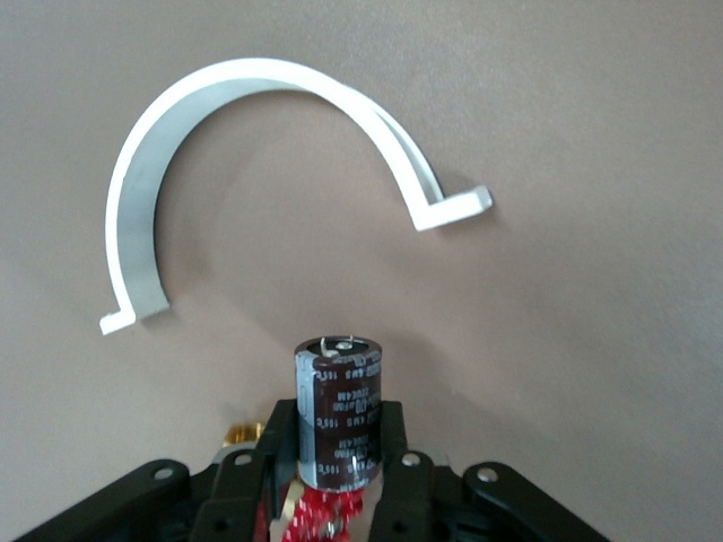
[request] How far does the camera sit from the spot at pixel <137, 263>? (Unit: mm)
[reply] 221 millimeters
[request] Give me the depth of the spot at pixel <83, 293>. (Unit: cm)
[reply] 25.7 centimeters
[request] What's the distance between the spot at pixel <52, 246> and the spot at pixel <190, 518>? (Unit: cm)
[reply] 22.1 centimeters
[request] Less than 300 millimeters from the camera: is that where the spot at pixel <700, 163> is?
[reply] yes
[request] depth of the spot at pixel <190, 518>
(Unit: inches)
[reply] 4.2 inches
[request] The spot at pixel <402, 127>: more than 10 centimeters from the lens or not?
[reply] yes
